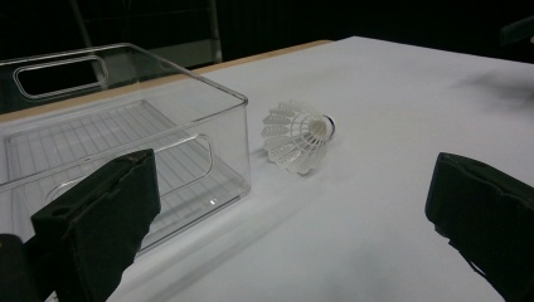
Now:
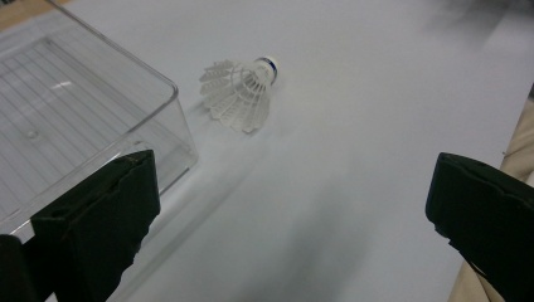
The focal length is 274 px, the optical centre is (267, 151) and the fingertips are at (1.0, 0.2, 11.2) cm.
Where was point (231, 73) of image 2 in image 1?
[291, 123]
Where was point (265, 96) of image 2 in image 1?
[322, 147]
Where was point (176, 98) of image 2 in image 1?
[245, 107]
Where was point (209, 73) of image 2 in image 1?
[273, 117]
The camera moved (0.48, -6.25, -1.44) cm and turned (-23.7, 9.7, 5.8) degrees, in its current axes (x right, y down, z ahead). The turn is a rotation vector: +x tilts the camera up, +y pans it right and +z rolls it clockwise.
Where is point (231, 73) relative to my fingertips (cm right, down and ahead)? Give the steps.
In image 1: (291, 123)
Lens distortion: small
Corrected for the turn = (291, 123) rotated by (23.7, -9.7, -5.8) degrees = (234, -5)
Disparity in y = -5 - 73 = -78 px
Pixels from centre = -5 - 151 = -156 px
Depth = (focal length * move down - pixels from centre * move ahead) / disparity = (274 * (-6.25) - (-156) * (-1.44)) / (-78) = (-1712.5 - 224.64) / (-78) = -1937.14 / (-78) = 24.8 cm
Right of the camera = (x - centre x) * depth / focal length = (231 - 267) * 24.8 / 274 = -3.3 cm
Down from the camera = (y - centre y) * depth / focal length = (73 - 151) * 24.8 / 274 = -7.1 cm
From the fingertips = (right, down, depth) - fingertips = (-3.3, -7.1, 24.8) - (1.0, 0.2, 11.2) = (-4.3, -7.3, 13.6) cm
Would the fingertips close on that exact spot? no
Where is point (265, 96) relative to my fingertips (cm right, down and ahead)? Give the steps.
In image 1: (322, 147)
Lens distortion: small
Corrected for the turn = (322, 147) rotated by (23.7, -9.7, -5.8) degrees = (271, 23)
Disparity in y = 23 - 96 = -73 px
Pixels from centre = 23 - 151 = -128 px
Depth = (focal length * move down - pixels from centre * move ahead) / disparity = (274 * (-6.25) - (-128) * (-1.44)) / (-73) = (-1712.5 - 184.32) / (-73) = -1896.82 / (-73) = 26.0 cm
Right of the camera = (x - centre x) * depth / focal length = (265 - 267) * 26.0 / 274 = -0.2 cm
Down from the camera = (y - centre y) * depth / focal length = (96 - 151) * 26.0 / 274 = -5.2 cm
From the fingertips = (right, down, depth) - fingertips = (-0.2, -5.2, 26.0) - (1.0, 0.2, 11.2) = (-1.2, -5.4, 14.8) cm
Would the fingertips close on that exact spot? no
